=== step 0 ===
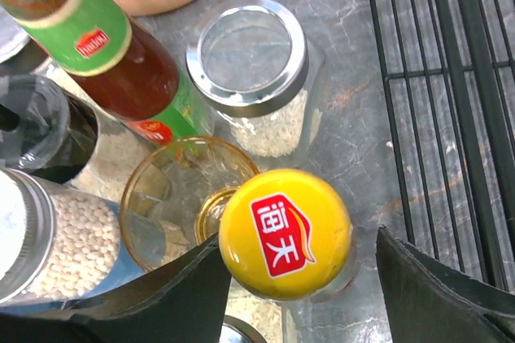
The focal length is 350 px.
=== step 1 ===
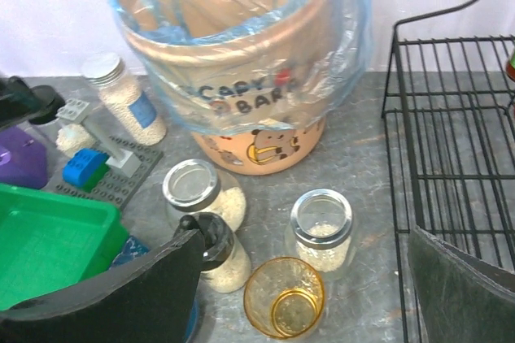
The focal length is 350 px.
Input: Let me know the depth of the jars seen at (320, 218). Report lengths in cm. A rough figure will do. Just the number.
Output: 38
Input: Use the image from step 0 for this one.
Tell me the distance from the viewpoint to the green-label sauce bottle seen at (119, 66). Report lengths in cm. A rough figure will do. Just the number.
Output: 17
